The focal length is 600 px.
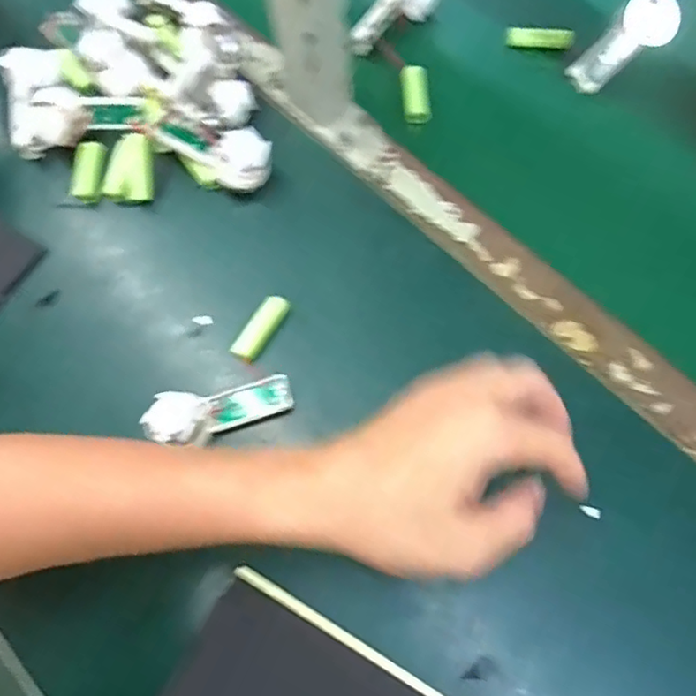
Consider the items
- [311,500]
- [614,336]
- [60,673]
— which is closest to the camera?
[311,500]

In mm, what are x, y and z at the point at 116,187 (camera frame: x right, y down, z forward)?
(-181, -125, 469)

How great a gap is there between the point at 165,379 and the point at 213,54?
250 millimetres

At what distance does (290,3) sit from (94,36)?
211 millimetres

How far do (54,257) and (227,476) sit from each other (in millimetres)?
281

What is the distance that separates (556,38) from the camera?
0.522 metres

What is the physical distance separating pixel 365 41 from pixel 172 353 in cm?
31.2

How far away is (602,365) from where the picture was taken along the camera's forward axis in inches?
16.27

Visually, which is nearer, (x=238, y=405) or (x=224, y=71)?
(x=238, y=405)

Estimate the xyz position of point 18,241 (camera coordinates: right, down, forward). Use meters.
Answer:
(-0.256, -0.083, 0.466)

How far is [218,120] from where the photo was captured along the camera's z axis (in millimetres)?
476

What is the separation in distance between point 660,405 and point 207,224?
1.169 feet

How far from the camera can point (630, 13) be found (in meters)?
0.499

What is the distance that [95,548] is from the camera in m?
0.298

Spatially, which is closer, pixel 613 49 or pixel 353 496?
pixel 353 496

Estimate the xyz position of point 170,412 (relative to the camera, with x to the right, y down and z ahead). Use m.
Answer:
(-0.116, 0.042, 0.389)

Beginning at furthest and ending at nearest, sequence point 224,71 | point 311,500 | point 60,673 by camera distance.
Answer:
point 224,71, point 60,673, point 311,500

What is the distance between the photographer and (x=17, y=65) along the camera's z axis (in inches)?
19.10

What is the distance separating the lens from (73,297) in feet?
1.493

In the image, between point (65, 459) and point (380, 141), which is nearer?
point (65, 459)

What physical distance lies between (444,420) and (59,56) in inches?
18.37

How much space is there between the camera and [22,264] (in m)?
0.462

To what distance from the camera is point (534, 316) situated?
43.3 centimetres
